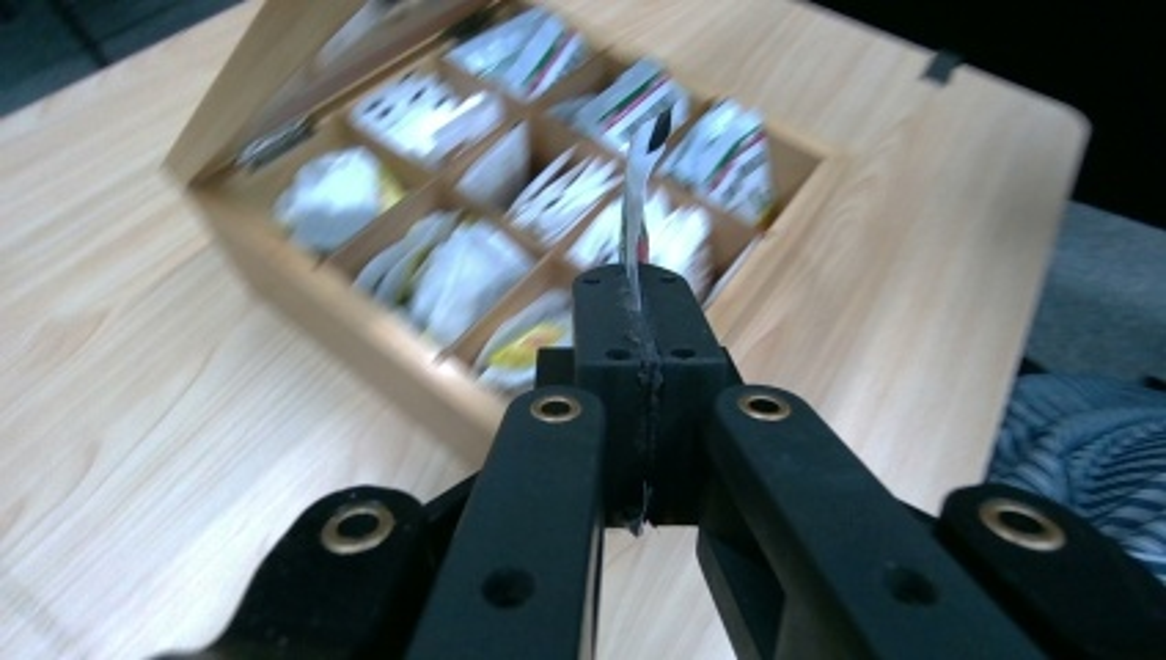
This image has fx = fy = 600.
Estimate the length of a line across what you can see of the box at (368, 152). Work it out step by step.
Actual size ≈ 15.1 cm
Edge pixels: (221, 75), (574, 261)
Size in pixels = √((574 − 221)² + (261 − 75)²) = 399 px
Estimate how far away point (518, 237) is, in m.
0.27
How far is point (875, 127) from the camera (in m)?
0.44
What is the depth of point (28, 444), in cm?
27.1
